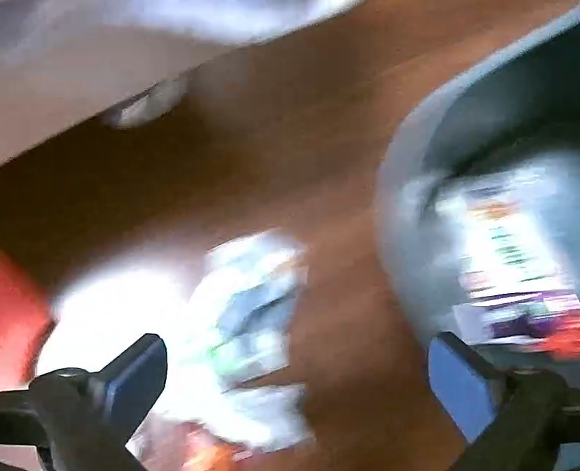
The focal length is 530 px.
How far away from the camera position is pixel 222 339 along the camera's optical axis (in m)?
0.40

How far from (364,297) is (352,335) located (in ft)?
0.11

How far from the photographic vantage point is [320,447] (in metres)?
0.41

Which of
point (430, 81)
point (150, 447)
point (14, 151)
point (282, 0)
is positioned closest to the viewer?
point (282, 0)

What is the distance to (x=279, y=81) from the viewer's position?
1.590 feet

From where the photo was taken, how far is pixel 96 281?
419 mm

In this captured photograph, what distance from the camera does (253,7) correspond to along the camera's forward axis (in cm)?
20.5

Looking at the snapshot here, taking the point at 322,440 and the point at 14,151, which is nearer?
the point at 14,151

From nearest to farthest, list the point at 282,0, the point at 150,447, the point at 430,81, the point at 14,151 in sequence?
the point at 282,0 → the point at 14,151 → the point at 150,447 → the point at 430,81

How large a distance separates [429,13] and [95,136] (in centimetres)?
37.0

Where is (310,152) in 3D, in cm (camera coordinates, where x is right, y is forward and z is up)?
(1.8, 47.3, 7.5)

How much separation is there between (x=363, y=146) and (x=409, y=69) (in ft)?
0.34

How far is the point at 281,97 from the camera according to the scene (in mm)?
481

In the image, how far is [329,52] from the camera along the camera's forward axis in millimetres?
499

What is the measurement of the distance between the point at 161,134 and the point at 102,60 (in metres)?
0.21

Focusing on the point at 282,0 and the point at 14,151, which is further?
the point at 14,151

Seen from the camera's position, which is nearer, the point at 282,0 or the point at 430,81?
the point at 282,0

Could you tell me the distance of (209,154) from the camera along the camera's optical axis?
459 mm

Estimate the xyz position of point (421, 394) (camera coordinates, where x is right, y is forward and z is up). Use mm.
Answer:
(114, 437, -139)

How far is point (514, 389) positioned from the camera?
92 millimetres

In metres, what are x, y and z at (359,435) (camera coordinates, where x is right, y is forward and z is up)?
(0.058, 0.422, -0.169)

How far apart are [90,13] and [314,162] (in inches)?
11.77

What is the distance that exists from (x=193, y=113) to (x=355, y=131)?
0.494ft
